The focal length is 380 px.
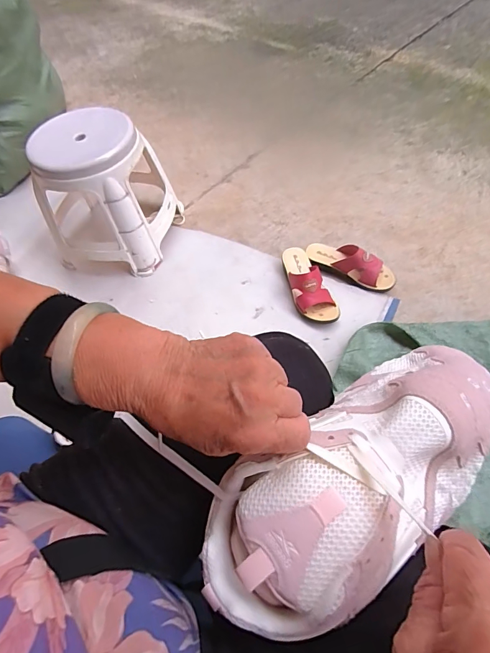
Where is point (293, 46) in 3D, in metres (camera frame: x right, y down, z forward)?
(0.217, -1.254, 1.691)

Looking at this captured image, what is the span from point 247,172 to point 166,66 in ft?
2.368

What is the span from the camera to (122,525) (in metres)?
0.307

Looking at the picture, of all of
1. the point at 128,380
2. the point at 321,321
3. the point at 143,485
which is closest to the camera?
the point at 128,380

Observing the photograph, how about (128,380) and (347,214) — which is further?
(347,214)

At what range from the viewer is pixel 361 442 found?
271mm

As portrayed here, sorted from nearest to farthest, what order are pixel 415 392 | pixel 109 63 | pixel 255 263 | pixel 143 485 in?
pixel 415 392, pixel 143 485, pixel 255 263, pixel 109 63

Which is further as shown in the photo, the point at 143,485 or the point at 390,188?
the point at 390,188

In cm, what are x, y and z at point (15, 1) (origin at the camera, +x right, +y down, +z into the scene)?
(-64.4, -91.2, 105.9)

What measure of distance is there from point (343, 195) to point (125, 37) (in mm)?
1585

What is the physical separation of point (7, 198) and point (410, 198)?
4.150ft

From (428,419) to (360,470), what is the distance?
6.1cm

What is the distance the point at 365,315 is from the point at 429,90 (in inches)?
42.97

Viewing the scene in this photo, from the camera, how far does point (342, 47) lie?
1648 mm

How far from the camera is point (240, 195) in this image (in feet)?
3.824

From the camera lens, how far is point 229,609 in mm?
251

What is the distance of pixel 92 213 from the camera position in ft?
3.965

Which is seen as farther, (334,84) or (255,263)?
(334,84)

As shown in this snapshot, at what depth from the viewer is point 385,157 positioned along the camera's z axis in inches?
48.02

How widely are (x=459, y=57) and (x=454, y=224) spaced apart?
0.990 metres

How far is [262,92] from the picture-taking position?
1.591 metres

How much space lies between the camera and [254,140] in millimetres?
1337

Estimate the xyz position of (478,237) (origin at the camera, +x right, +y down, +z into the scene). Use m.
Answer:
(0.623, -0.237, 1.015)
